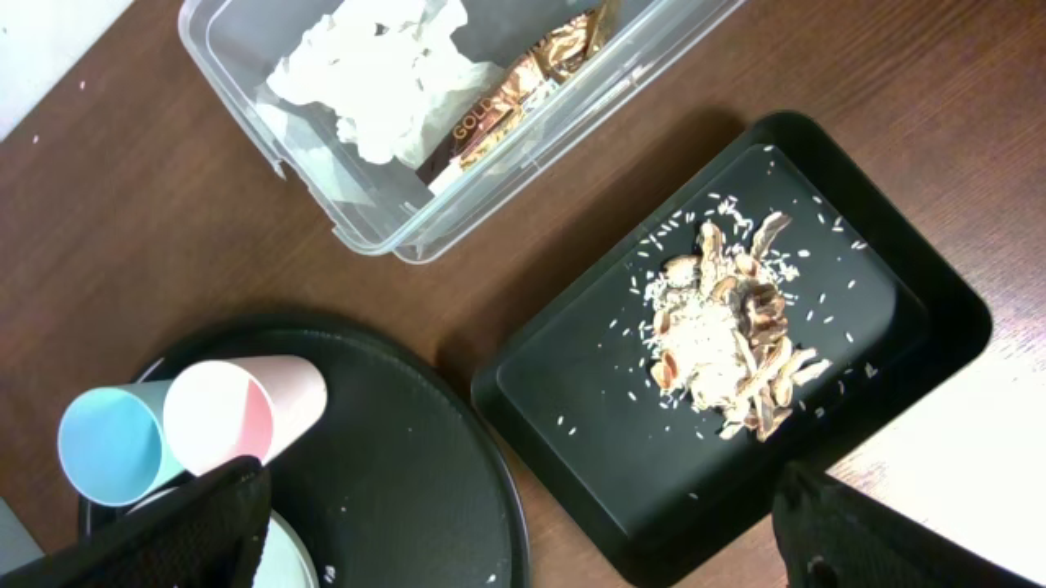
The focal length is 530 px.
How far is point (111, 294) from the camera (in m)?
0.43
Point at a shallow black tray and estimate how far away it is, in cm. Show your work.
Pixel: (662, 487)
Endpoints: (564, 504), (896, 211)
Size in pixels = √((896 - 564)² + (504 - 211)²) = 443 px
Physical size ≈ 27.7 cm
Distance from the camera = focal length · physical size / size in pixels = 530 · 27.7 / 443 = 33.1 cm
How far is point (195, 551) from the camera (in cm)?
7.5
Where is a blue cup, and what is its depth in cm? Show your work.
Pixel: (115, 451)
Endpoints: (110, 388), (126, 503)
Size in pixels = √((126 - 110)² + (503 - 388)²) = 116 px
Physical size ≈ 7.4 cm
Distance from the camera = focal length · physical size / size in pixels = 530 · 7.4 / 116 = 33.8 cm
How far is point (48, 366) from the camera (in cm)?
44.4
